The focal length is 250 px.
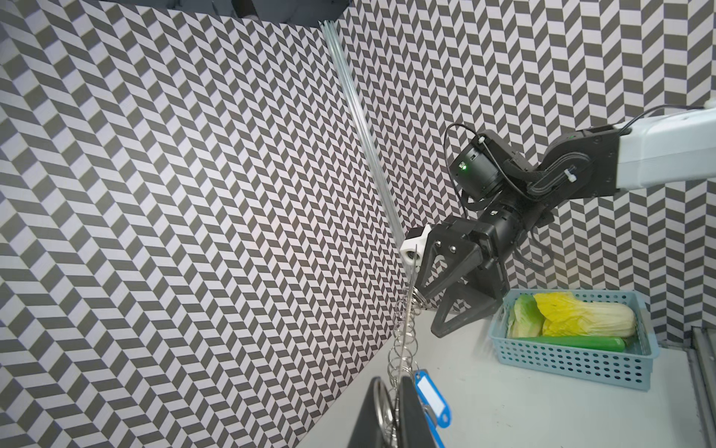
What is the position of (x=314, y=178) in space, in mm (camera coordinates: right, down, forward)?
(-175, -157, 672)

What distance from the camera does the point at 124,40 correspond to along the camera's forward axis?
42.6cm

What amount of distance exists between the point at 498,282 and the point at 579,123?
0.42m

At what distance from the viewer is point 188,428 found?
466 millimetres

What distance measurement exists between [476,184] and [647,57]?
0.39 meters

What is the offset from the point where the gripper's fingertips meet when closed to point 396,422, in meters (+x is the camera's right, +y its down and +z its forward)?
(0.005, 0.002, -0.017)

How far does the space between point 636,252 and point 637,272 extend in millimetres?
42

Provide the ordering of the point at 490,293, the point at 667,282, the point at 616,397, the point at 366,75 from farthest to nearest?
the point at 366,75 → the point at 667,282 → the point at 616,397 → the point at 490,293

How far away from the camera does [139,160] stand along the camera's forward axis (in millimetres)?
436

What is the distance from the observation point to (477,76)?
0.55 m

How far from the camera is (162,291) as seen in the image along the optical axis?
0.45 metres

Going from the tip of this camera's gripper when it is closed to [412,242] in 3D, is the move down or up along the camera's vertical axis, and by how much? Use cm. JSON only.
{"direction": "up", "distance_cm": 4.9}

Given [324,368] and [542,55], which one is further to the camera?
[324,368]

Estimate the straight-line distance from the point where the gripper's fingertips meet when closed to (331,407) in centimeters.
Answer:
69.5

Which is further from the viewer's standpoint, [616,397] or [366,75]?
[366,75]

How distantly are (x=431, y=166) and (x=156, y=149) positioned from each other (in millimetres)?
607

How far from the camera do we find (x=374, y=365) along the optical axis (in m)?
0.76

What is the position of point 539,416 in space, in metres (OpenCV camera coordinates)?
(0.306, 0.316, 0.484)

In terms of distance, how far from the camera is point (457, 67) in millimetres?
565

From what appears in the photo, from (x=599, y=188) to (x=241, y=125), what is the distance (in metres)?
0.63

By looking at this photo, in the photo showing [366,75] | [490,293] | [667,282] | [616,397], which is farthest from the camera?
[366,75]

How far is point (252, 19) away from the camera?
0.57m

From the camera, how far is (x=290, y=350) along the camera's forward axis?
60.7cm

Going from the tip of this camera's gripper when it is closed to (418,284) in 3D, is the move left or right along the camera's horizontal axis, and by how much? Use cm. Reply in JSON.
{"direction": "right", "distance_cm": 4.1}

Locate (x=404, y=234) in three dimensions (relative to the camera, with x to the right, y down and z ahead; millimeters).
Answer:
(87, -20, 882)

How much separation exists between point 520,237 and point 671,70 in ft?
1.35

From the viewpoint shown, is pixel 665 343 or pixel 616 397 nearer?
pixel 616 397
